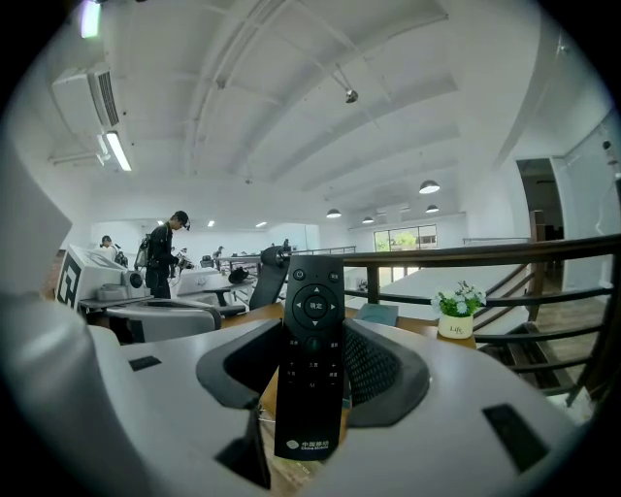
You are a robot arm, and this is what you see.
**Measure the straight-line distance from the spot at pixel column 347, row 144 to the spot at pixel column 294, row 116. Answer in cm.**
approximately 147 cm

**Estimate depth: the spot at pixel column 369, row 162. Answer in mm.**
approximately 3721 mm

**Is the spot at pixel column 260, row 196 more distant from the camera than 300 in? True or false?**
false

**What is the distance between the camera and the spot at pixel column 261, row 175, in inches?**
approximately 160 in

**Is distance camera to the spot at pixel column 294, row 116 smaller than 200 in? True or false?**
true

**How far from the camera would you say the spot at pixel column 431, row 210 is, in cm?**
approximately 443 cm

